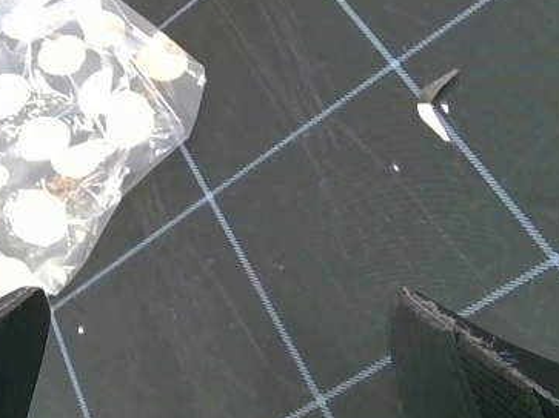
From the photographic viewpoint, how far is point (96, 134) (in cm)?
30.6

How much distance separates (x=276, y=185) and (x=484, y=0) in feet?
0.39

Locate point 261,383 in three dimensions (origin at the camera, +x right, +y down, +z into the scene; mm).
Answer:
(-8, 73, 251)

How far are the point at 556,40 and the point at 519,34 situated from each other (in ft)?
0.05

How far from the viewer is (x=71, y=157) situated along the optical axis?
30.6cm

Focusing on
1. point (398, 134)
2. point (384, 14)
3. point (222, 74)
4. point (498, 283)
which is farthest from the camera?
point (222, 74)

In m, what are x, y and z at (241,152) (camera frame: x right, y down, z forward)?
(-0.019, -0.027, 0.290)

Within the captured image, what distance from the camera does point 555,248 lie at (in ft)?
0.76

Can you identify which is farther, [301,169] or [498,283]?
[301,169]

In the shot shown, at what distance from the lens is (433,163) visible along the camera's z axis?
25.6cm

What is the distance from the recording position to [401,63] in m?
0.28

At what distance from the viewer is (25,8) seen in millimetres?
355

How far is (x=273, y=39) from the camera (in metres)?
0.30

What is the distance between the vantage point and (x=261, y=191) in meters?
0.28

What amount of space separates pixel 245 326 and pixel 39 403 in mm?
115

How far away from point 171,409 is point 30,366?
141 millimetres

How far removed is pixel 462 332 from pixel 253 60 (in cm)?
21.5

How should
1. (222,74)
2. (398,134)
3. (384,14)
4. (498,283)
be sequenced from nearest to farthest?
(498,283) → (398,134) → (384,14) → (222,74)

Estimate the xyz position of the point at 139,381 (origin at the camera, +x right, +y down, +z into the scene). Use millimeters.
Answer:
(-65, 80, 270)

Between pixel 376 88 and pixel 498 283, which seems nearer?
pixel 498 283

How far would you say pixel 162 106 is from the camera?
30.3 cm

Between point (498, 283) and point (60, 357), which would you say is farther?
point (60, 357)

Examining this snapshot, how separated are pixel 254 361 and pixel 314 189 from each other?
0.08m
